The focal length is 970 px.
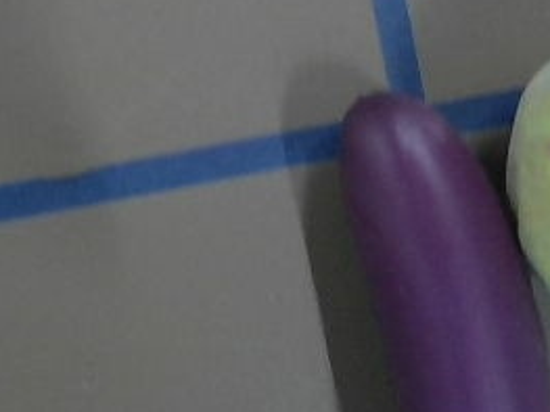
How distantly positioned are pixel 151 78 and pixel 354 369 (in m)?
0.098

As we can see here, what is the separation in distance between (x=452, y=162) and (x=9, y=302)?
0.120m

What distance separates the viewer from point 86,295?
260 mm

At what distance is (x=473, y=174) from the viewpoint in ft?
0.810

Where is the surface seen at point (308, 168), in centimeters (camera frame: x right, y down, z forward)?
(0.9, -1.0, 26.9)

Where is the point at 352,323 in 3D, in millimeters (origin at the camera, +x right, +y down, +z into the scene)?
(21, 32, 275)

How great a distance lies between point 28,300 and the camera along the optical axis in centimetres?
25.7

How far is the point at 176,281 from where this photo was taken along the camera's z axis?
26.5 cm

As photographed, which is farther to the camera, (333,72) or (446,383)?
(333,72)

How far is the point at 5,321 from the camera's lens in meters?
0.257

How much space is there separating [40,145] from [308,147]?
0.073 metres

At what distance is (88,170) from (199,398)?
0.226 ft

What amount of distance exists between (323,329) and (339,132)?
55 millimetres

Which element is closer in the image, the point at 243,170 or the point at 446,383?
the point at 446,383

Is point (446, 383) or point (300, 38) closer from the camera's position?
point (446, 383)

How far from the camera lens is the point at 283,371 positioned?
273 mm

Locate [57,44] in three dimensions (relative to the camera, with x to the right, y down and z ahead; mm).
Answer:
(-58, -43, 253)

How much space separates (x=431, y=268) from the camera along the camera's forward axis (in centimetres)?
24.2

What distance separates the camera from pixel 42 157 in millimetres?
255

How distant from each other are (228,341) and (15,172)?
0.074 meters

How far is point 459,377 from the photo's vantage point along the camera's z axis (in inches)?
9.63
